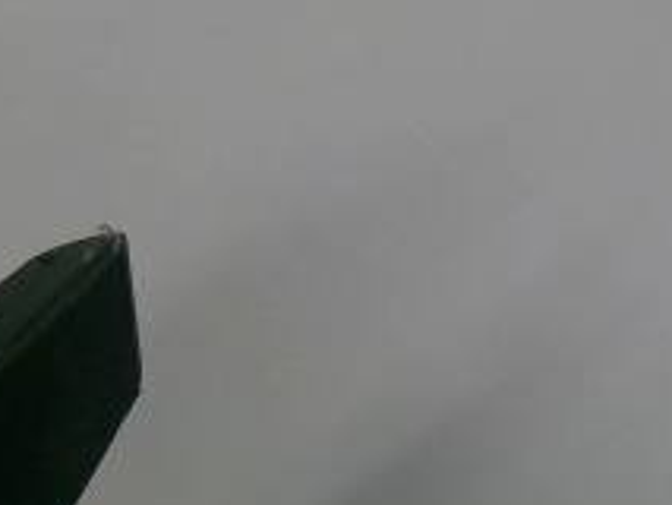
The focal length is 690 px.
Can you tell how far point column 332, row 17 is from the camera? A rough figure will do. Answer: 25 centimeters or so.
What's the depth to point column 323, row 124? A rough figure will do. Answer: Roughly 22 centimeters from the viewpoint.
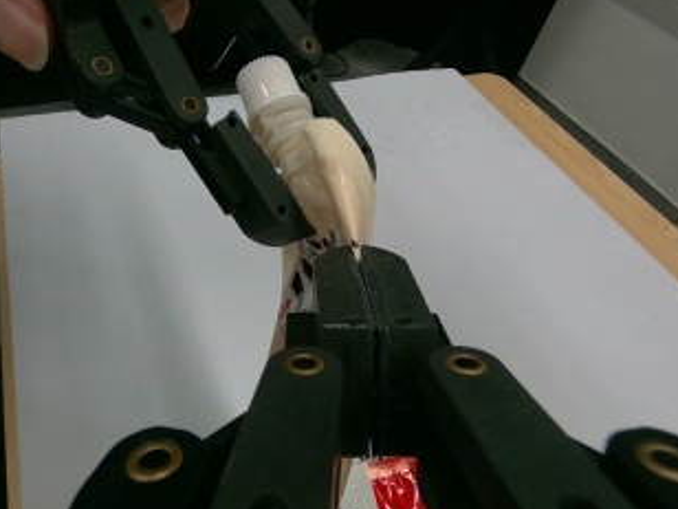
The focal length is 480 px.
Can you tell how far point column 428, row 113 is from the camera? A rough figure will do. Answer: 53 centimeters or so.
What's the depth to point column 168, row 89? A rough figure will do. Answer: Roughly 12 centimeters from the viewpoint.
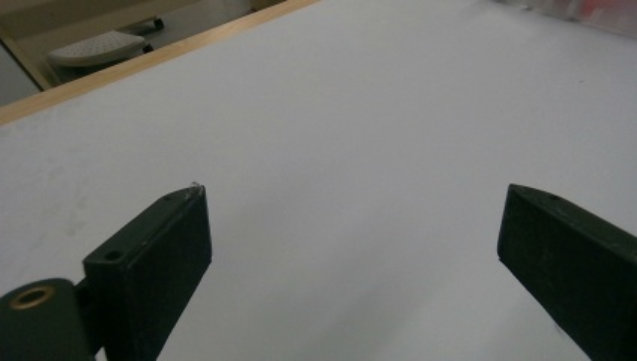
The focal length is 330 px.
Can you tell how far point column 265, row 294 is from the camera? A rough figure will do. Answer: 18 centimeters or so.
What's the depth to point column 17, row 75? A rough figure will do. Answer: Roughly 105 centimeters from the viewpoint.
